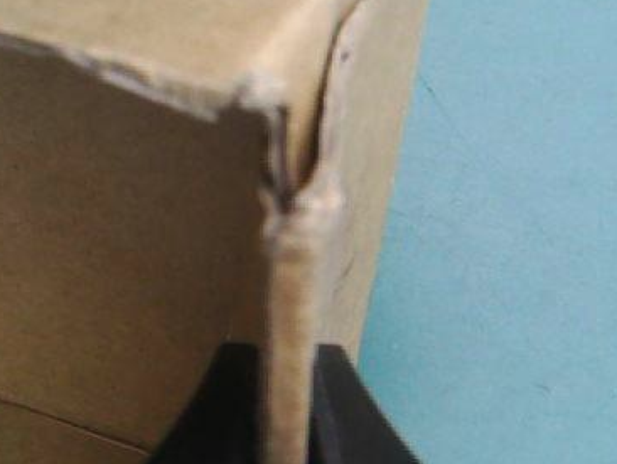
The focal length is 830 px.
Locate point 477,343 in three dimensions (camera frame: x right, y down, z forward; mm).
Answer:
(62, 41, 314)

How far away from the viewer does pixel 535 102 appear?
0.319m

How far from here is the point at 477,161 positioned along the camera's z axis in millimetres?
318

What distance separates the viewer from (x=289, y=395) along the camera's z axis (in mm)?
90

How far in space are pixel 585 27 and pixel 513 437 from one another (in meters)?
0.156

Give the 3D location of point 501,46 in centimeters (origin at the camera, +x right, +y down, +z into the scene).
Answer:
(7.4, -7.1, 32.0)

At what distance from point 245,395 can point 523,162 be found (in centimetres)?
23.8

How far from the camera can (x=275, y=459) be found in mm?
93

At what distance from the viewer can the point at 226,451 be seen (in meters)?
0.089

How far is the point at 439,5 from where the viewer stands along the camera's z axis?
321mm

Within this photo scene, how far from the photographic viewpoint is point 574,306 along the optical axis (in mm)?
315

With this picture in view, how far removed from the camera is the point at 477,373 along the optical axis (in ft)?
1.029

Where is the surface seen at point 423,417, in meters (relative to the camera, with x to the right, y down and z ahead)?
(0.042, 0.068, 0.312)

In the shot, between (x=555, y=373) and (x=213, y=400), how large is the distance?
239mm

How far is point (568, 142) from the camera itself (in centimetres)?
31.8
